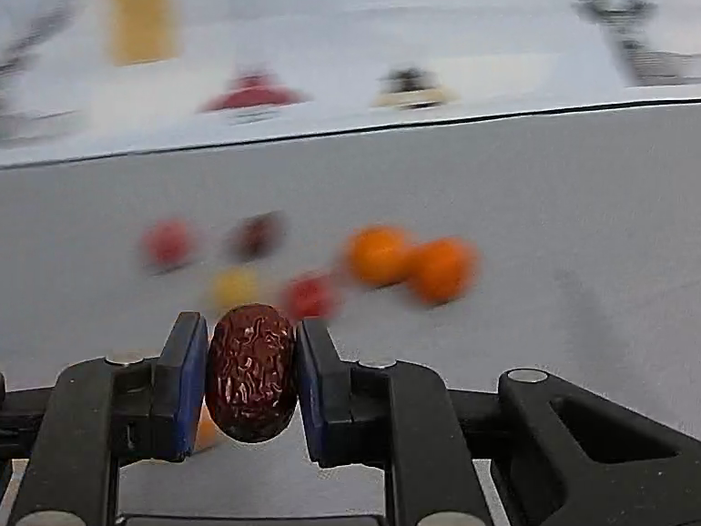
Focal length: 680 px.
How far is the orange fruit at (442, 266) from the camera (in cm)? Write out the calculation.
True span: about 3.6 cm
Endpoints: (442, 238), (442, 302)
Span in the image = 302 - 238 = 64 px
Distance from the camera = focal length * true span / span in the image = 680 * 3.6 / 64 = 38.2 cm
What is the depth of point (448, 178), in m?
0.473
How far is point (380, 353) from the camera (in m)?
0.352
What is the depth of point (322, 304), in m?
0.372
